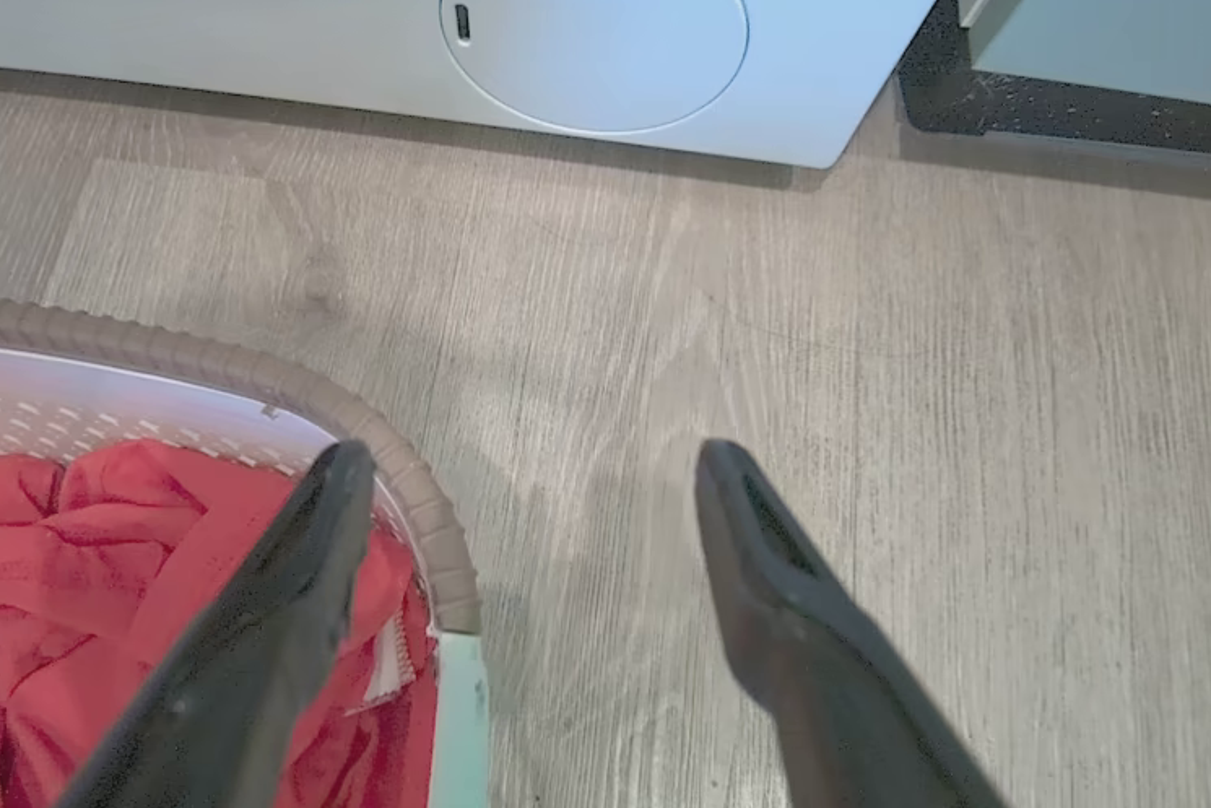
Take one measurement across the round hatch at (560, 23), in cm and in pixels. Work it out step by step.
Actual span ≈ 10.7 cm
Edge pixels: (442, 23), (748, 23)
Span in pixels = 748 − 442 = 306 px
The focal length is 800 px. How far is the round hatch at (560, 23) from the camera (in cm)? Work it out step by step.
Distance from the camera = focal length × actual span ÷ span in pixels = 800 × 10.7 ÷ 306 = 28.0 cm
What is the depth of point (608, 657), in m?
0.31
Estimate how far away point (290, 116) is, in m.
0.39
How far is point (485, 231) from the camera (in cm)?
36.9
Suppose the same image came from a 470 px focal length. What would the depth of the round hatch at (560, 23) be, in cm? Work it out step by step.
Distance from the camera = focal length × actual span ÷ span in pixels = 470 × 10.7 ÷ 306 = 16.4 cm
